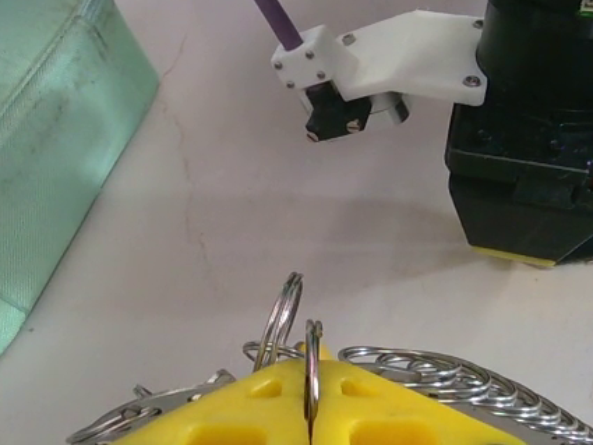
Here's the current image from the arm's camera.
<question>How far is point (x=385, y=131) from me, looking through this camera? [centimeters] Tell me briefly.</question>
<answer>The estimated depth of point (x=385, y=131) from the camera is 32.6 cm.</answer>
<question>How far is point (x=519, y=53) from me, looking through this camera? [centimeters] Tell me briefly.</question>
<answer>The estimated depth of point (x=519, y=53) from the camera is 16.9 cm.</answer>
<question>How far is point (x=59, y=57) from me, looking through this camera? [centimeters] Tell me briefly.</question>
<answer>The estimated depth of point (x=59, y=57) from the camera is 30.5 cm.</answer>
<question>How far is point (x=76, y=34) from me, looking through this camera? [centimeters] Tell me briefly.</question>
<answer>The estimated depth of point (x=76, y=34) from the camera is 31.3 cm.</answer>
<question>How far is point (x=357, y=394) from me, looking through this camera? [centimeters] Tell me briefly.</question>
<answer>The estimated depth of point (x=357, y=394) from the camera is 8.3 cm.</answer>
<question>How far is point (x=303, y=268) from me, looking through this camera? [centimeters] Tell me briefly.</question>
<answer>The estimated depth of point (x=303, y=268) from the camera is 28.9 cm.</answer>
